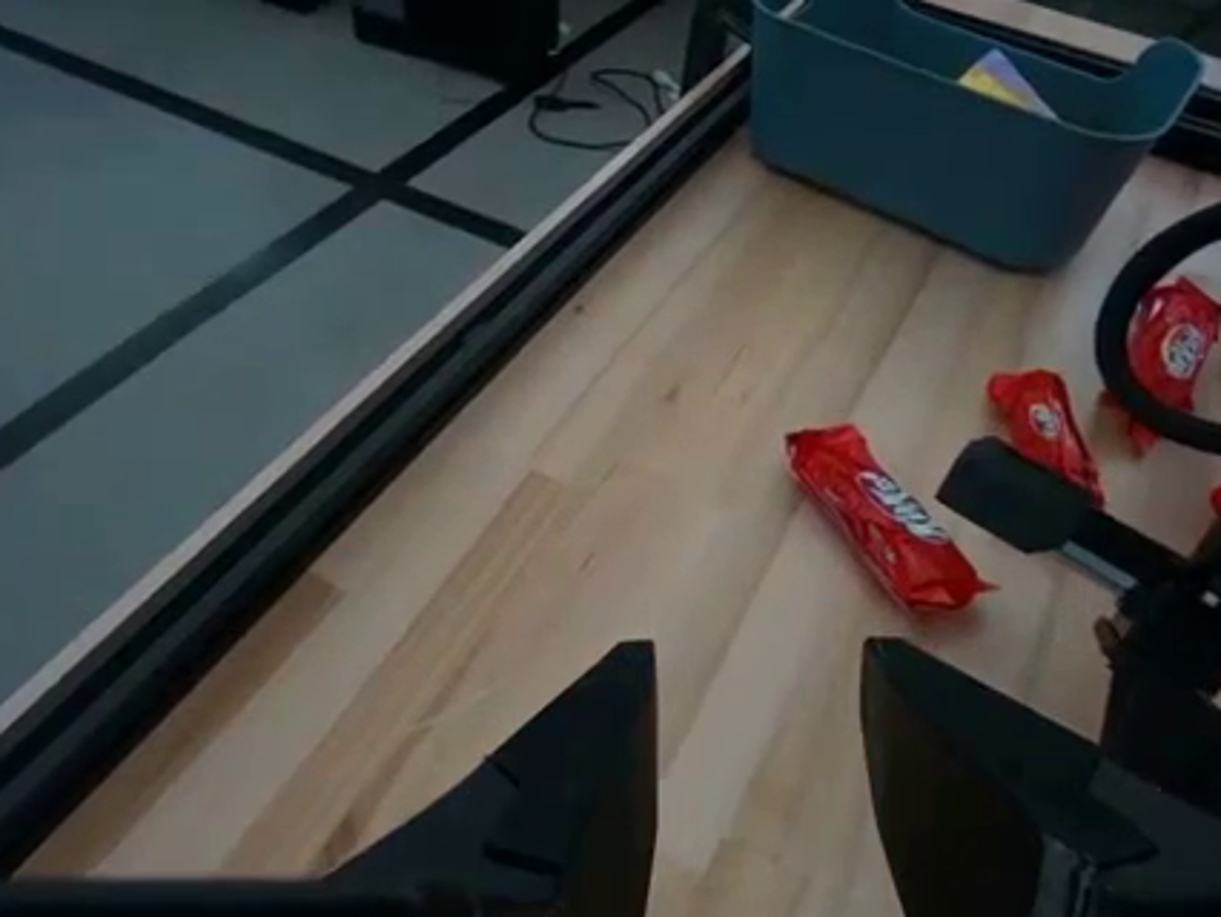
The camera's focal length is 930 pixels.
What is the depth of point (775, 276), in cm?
43.0
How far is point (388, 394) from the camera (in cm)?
33.1
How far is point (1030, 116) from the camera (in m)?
0.390
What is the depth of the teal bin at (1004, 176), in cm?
43.2
